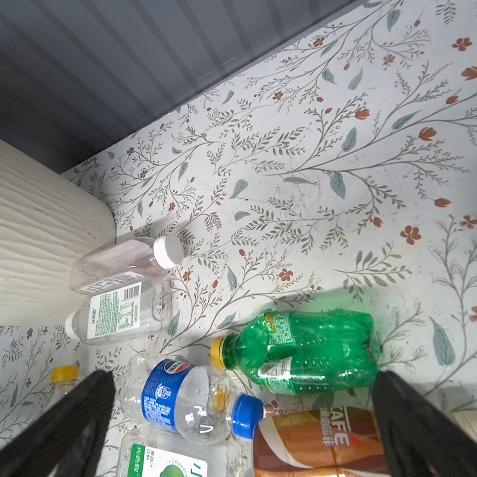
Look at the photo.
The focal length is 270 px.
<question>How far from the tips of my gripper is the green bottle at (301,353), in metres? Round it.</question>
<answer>about 0.15 m</answer>
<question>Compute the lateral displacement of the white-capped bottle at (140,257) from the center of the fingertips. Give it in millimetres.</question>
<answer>left 136 mm</answer>
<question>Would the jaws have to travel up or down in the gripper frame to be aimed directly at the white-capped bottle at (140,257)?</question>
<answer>down</answer>
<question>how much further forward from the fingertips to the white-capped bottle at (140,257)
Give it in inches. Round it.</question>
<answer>about 9 in</answer>
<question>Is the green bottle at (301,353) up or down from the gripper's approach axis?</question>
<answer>down</answer>
